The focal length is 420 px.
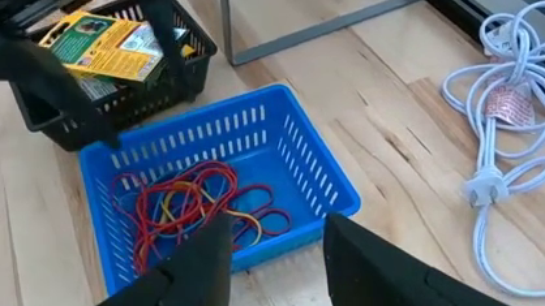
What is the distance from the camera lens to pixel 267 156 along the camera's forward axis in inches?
13.33

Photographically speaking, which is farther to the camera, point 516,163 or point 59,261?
point 516,163

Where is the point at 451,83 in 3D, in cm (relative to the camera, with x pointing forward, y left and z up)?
(39.3, -16.0, 6.2)

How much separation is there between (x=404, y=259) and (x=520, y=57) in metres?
0.34

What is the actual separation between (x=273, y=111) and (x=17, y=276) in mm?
217

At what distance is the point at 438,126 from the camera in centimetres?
36.5

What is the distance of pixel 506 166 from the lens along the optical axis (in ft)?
1.11

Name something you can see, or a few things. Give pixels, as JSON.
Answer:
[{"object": "black mesh bin", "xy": [191, 74]}]

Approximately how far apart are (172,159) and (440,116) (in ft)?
0.75

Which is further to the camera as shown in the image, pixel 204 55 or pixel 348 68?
pixel 348 68

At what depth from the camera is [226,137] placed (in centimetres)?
32.0

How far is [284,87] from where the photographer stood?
1.014 ft

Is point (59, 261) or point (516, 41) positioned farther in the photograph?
point (516, 41)

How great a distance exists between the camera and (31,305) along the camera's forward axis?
0.878 feet

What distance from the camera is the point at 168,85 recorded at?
0.34 m

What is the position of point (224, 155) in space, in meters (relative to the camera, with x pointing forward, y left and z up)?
(0.331, 0.038, -0.002)

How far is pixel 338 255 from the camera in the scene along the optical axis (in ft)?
0.30

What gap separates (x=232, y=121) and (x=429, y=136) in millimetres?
166
